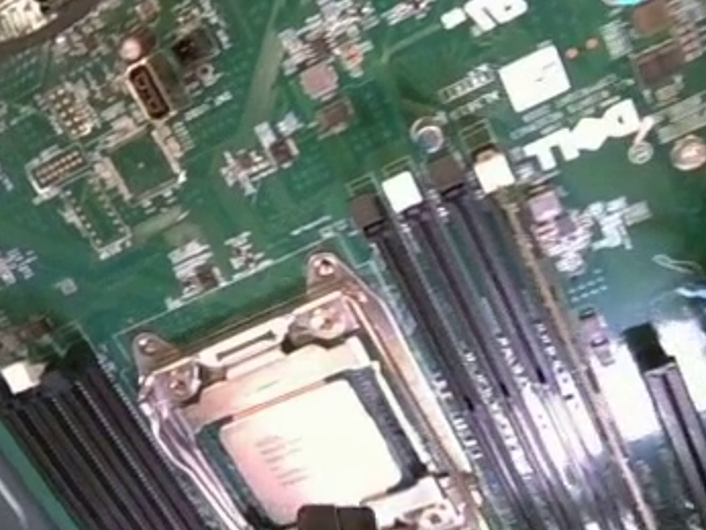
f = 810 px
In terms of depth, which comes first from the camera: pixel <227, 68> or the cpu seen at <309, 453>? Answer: Pixel <227, 68>.
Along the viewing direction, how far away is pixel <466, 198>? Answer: About 19.5 cm.
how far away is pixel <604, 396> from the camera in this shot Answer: About 22.6 cm.
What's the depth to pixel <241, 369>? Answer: About 22.0 cm.
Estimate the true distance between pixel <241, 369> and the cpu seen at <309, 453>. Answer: About 3.1 cm.
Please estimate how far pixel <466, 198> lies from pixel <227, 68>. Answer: About 6.6 cm.
